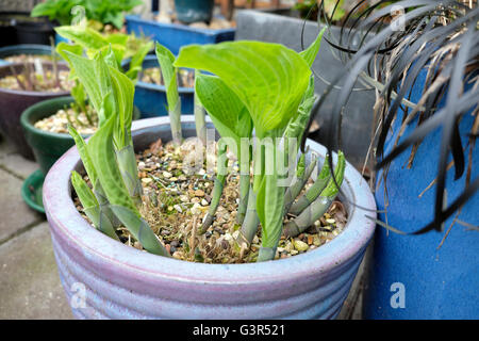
- the depth at the purple glazed planter?
- About 57 cm
- Give the 3D distance separating the purple glazed planter near (197, 282) and the hosta plant near (244, 126).
- About 19 cm
- the depth at the green glazed pot near (47, 139)?
- About 109 cm
- Guess how far the hosta plant near (244, 126) is from the lens.
- About 65 cm
